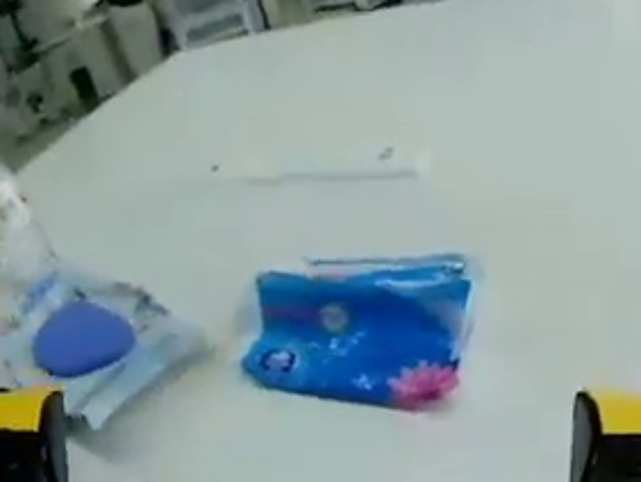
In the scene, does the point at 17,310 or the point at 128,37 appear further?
the point at 128,37

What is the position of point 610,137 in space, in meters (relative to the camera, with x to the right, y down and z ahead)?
(0.259, -0.084, 0.364)

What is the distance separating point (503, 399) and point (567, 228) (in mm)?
140

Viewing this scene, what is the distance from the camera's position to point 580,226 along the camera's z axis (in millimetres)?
301

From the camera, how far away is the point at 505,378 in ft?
0.780

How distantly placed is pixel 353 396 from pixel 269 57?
729mm

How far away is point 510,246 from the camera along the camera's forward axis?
1.016ft

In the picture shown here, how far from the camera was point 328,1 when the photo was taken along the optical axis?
2678 mm

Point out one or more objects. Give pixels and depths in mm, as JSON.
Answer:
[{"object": "tissue pack", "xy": [369, 328], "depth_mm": 281}, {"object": "packet", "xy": [89, 339], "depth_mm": 326}]

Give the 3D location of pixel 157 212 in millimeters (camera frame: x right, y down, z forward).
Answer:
(-172, -28, 489)

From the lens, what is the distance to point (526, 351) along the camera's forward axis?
246mm

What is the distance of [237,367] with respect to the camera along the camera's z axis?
0.299 metres

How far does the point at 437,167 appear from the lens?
0.408 metres

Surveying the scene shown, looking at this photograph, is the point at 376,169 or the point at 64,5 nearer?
the point at 376,169

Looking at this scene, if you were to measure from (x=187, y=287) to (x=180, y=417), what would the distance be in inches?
4.94

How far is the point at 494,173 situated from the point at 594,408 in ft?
1.014

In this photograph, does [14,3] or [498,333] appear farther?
[14,3]

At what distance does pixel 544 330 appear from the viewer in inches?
9.93
